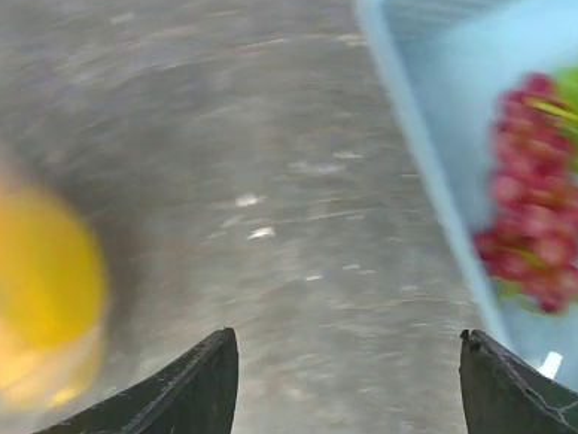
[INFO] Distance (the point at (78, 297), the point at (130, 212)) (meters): 0.100
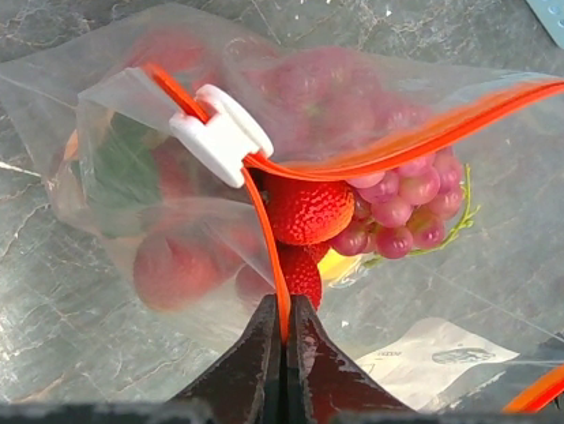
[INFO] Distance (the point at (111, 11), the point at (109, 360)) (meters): 0.207
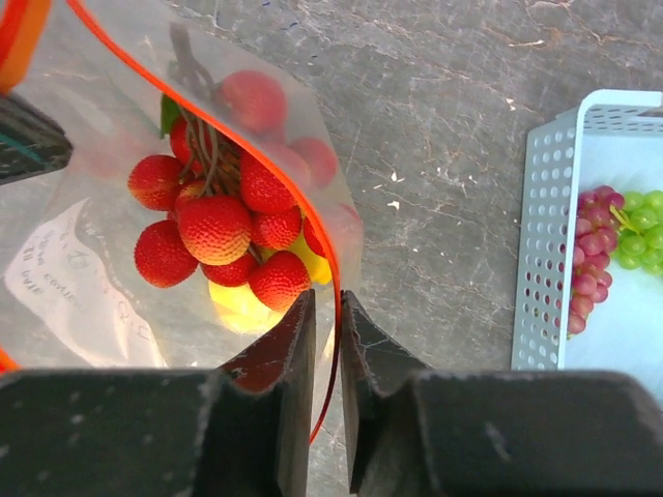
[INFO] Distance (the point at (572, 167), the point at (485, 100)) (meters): 0.106
